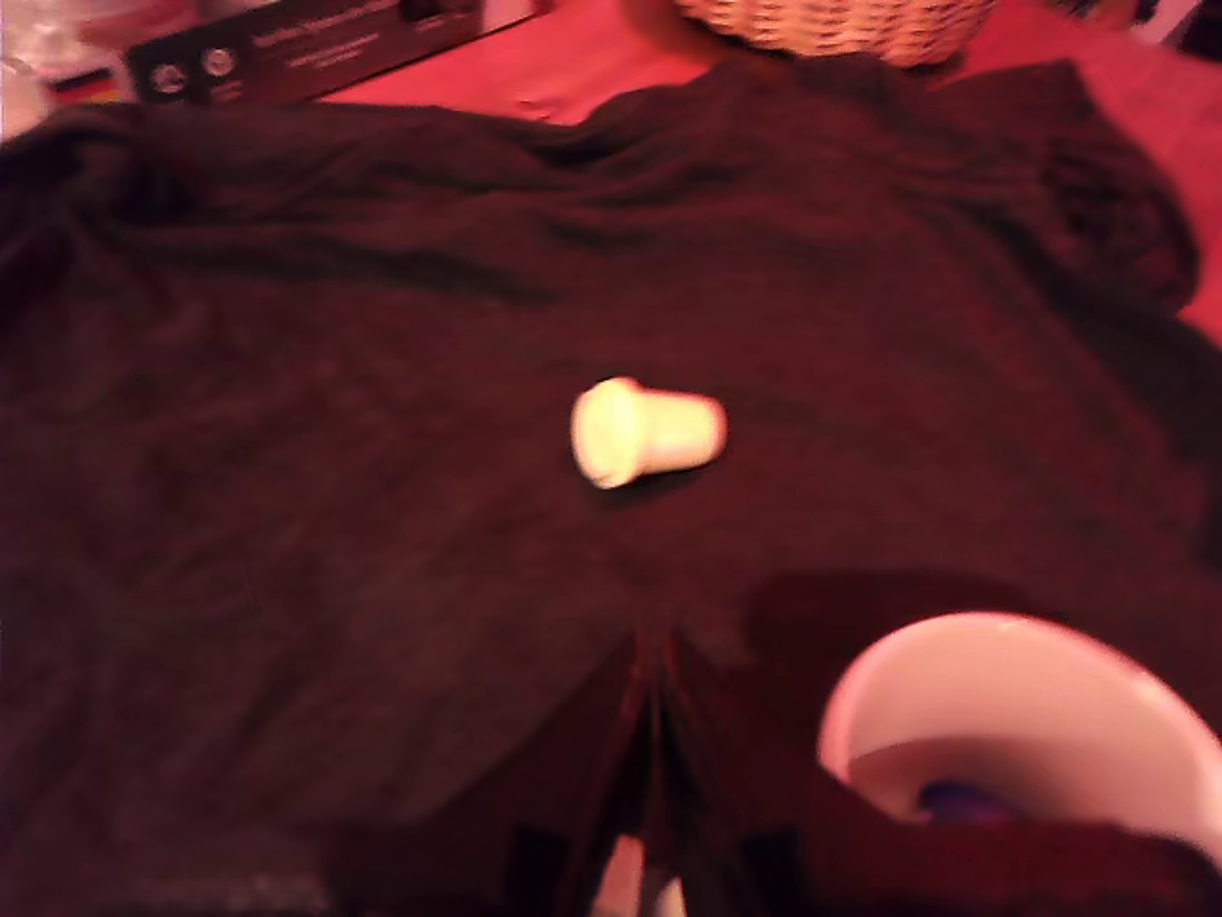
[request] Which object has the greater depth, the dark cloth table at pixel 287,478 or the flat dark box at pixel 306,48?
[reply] the flat dark box
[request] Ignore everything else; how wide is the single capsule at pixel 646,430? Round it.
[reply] roughly 3 cm
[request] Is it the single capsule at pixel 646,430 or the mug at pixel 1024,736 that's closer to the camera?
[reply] the mug
